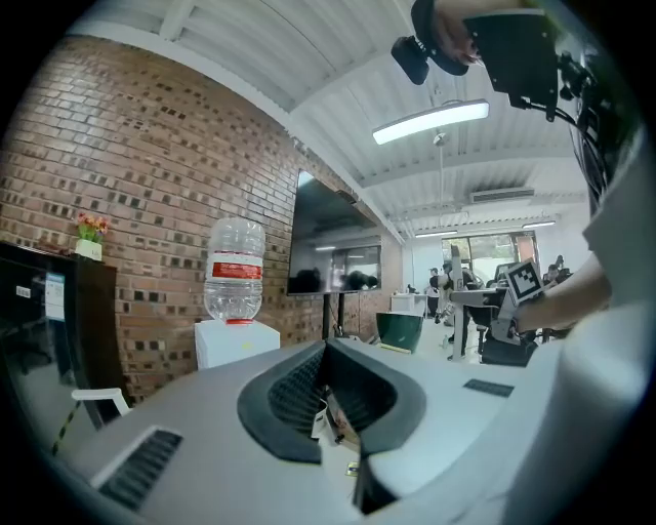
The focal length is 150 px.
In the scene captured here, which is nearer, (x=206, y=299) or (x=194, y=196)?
(x=206, y=299)

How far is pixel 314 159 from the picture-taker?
1602 mm

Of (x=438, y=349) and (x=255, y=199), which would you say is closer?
(x=255, y=199)

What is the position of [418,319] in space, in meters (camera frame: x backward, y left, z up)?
(-1.901, -1.269, -0.849)

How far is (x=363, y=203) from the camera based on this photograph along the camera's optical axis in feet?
8.809

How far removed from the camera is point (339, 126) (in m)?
1.660

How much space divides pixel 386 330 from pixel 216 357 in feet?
7.777

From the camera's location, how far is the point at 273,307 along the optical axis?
1093 millimetres

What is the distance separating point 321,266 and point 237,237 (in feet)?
1.679

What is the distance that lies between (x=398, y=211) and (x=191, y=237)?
173.24 inches

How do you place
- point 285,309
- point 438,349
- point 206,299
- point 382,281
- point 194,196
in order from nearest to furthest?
point 206,299, point 194,196, point 285,309, point 438,349, point 382,281

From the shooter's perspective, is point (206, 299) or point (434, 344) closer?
point (206, 299)

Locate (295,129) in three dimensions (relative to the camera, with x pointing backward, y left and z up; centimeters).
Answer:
(-135.2, 34.1, 137.8)

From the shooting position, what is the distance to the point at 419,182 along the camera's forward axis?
8.699ft

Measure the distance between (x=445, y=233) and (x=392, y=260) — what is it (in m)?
2.431

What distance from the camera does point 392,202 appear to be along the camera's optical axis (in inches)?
140.30

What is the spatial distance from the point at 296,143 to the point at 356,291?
158.9 centimetres

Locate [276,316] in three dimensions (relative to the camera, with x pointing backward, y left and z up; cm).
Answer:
(-110.4, 39.2, -43.9)

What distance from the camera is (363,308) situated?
240.7cm

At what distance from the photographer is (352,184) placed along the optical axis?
7.656 feet

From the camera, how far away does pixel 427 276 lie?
188.52 inches

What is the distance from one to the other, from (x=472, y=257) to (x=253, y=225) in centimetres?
653.0

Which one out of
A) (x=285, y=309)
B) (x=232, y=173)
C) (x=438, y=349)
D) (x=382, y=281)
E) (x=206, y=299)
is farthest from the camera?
(x=382, y=281)
